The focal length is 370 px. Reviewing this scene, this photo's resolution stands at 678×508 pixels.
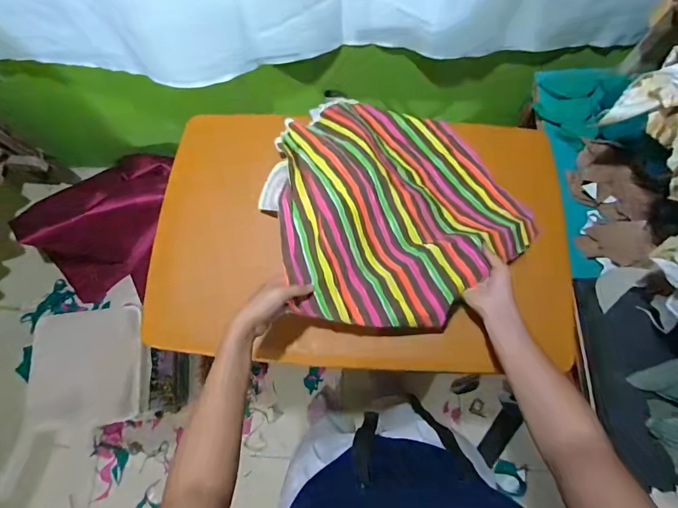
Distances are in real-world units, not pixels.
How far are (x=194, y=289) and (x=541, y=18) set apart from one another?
100.3cm

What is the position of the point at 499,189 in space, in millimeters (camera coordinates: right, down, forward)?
(304, -122, 708)

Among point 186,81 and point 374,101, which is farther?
point 374,101

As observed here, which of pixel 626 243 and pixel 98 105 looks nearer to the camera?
pixel 626 243

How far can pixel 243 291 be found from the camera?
0.794 m

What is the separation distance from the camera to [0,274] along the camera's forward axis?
4.675 feet

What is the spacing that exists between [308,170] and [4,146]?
126.3cm

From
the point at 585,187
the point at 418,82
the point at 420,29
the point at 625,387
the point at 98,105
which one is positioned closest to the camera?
the point at 625,387

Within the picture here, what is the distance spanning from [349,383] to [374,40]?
106.7cm

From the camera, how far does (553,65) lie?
1.024 metres

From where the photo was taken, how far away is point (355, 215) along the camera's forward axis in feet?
1.950

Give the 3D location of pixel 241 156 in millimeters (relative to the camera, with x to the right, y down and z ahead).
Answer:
(-206, -205, 788)

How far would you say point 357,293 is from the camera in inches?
22.24

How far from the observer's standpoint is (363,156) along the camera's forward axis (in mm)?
639

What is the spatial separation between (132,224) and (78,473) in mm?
893

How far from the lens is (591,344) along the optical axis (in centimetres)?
73.8

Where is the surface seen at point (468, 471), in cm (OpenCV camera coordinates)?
(16.1, 27.1, 46.6)

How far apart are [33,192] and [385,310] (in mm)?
1624

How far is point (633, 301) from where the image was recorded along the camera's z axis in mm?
746

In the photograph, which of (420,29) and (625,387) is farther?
(420,29)

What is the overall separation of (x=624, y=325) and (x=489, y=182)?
386 millimetres

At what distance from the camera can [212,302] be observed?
75.6 centimetres

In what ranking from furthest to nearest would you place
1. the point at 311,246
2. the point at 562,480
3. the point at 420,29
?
1. the point at 420,29
2. the point at 311,246
3. the point at 562,480
